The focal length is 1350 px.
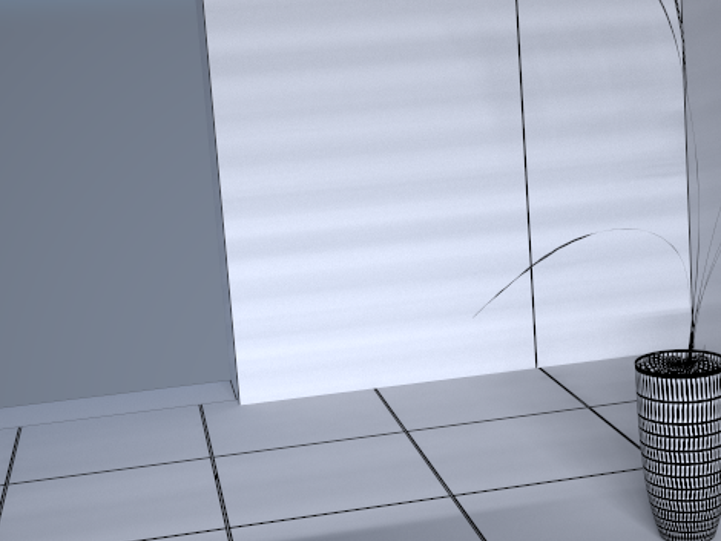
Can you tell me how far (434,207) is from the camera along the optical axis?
4.68m

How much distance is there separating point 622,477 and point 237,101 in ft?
5.86

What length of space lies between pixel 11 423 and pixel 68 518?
41.4 inches

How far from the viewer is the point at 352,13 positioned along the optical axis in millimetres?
4512

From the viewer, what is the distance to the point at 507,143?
4685 millimetres

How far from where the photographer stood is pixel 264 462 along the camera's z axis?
13.3ft

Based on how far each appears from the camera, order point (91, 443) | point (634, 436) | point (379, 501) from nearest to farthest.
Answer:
point (379, 501) < point (634, 436) < point (91, 443)

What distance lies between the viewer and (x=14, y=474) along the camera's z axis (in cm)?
414

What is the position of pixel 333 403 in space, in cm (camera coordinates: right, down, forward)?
(-9, 45, 461)

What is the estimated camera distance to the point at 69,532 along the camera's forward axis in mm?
3630

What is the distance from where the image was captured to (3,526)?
12.2ft

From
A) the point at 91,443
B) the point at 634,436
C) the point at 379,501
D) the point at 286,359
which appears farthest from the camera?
the point at 286,359

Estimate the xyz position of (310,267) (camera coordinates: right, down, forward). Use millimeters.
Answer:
(-169, -12, 4642)

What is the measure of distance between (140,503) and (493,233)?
5.31 feet

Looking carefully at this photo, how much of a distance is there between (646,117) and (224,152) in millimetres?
1496

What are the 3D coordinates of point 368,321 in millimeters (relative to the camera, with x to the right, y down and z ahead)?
(31, 174, 4708)

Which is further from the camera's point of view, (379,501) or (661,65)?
(661,65)

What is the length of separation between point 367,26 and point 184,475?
161cm

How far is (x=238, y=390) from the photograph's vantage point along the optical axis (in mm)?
4671

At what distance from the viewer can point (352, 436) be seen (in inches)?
167

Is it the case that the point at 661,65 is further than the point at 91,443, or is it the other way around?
the point at 661,65

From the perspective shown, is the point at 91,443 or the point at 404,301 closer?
the point at 91,443

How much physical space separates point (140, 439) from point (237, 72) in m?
1.24
